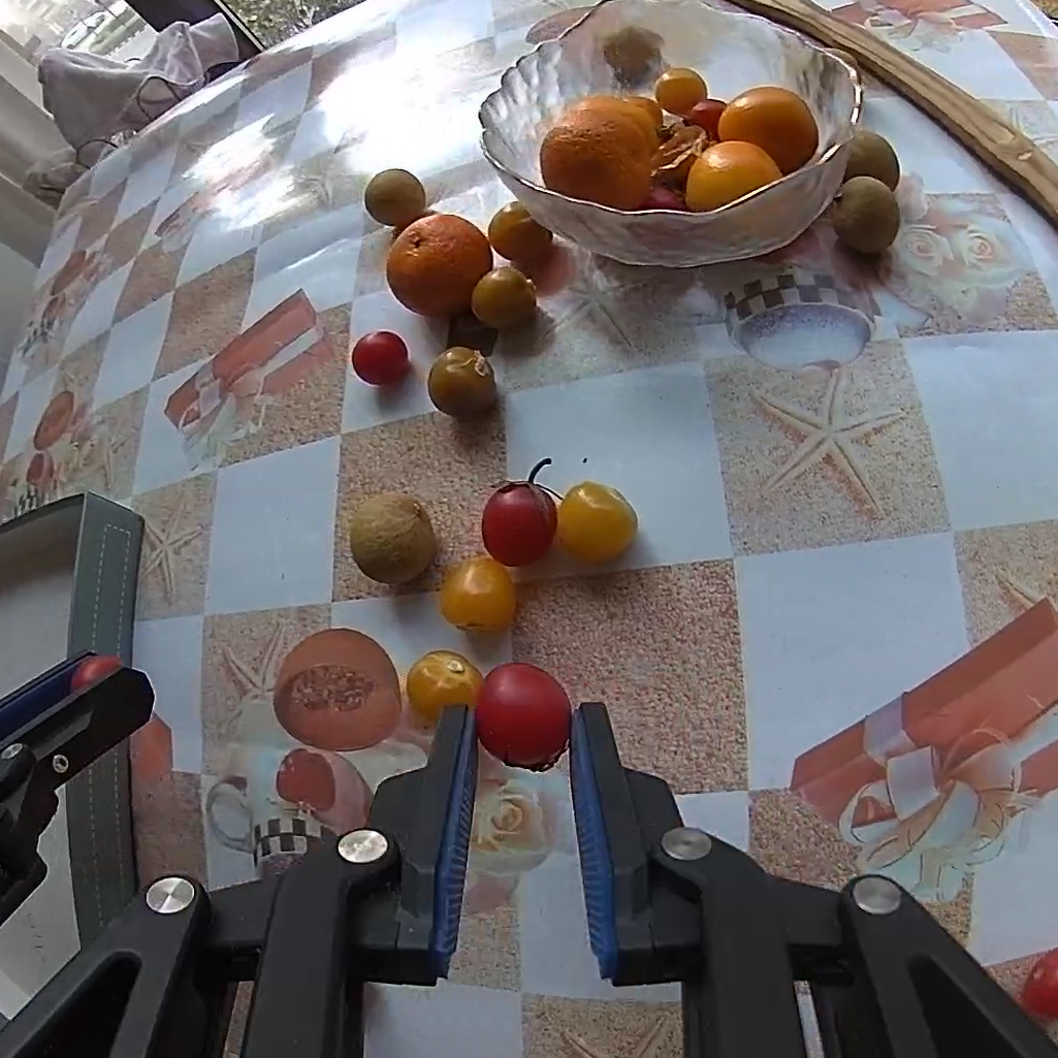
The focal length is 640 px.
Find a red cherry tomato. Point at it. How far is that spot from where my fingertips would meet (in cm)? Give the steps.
Where the fingertips would meet: pixel (524, 740), depth: about 12.9 cm
Red cherry tomato: pixel (520, 701), depth: about 11.7 cm
Forward = object depth - fingertip depth = 11.7 - 12.9 = -1.2 cm
Right of the fingertips: about -0.1 cm
Down from the fingertips: about -1.1 cm
Total distance = sqrt(forward^2 + right^2 + down^2) = sqrt((-1.2)^2 + (-0.1)^2 + (-1.1)^2) = 1.6 cm
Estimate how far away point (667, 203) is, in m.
0.18
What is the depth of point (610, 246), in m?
0.17
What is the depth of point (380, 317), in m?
0.23
